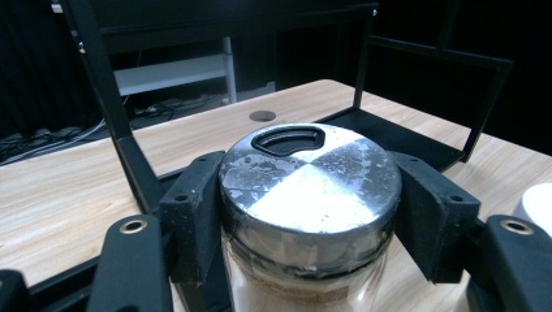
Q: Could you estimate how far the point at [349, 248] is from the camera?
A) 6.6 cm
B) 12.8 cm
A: A)
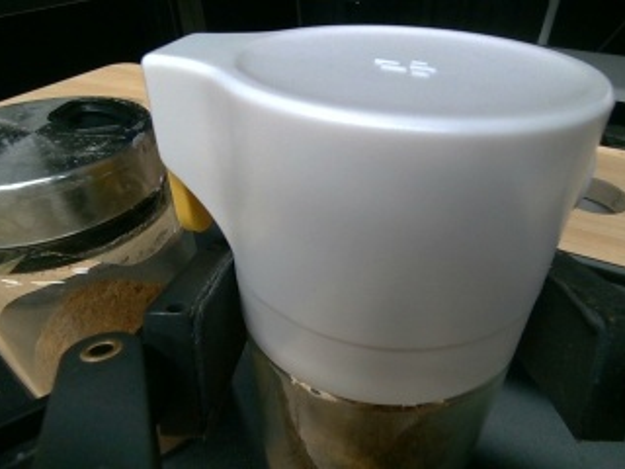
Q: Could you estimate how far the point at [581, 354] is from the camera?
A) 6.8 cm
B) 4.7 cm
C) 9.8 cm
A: A)
